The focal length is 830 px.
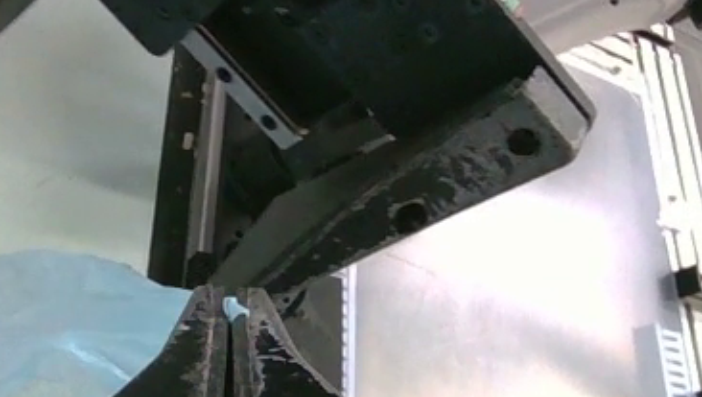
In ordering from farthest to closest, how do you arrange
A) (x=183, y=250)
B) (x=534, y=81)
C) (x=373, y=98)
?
1. (x=183, y=250)
2. (x=373, y=98)
3. (x=534, y=81)

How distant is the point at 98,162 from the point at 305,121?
35.4 centimetres

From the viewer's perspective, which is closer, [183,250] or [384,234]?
[384,234]

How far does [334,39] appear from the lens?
8.03 inches

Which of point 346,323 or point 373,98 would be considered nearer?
point 373,98

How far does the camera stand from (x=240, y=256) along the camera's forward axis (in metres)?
0.227

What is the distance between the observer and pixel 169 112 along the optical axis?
61.1cm

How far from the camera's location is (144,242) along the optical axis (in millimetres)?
561

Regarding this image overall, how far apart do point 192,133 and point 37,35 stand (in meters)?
0.134

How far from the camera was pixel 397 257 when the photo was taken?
0.673m

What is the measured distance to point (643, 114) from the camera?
950mm

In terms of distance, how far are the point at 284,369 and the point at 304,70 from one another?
14.6 cm

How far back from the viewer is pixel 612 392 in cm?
74.9

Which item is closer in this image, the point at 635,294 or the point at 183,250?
the point at 183,250

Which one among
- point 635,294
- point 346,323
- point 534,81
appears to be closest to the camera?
point 534,81

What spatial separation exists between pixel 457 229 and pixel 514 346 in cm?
10.7

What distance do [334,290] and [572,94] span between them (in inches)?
17.46

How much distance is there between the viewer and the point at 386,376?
623mm

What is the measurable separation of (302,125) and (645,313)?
649 millimetres

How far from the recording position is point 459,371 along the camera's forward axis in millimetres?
663

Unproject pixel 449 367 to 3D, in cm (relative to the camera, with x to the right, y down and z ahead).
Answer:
(7.4, 13.2, 66.0)

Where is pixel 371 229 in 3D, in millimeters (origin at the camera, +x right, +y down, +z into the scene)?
(4, 8, 205)

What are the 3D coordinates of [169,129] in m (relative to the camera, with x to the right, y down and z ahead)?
(-0.136, -0.051, 0.605)
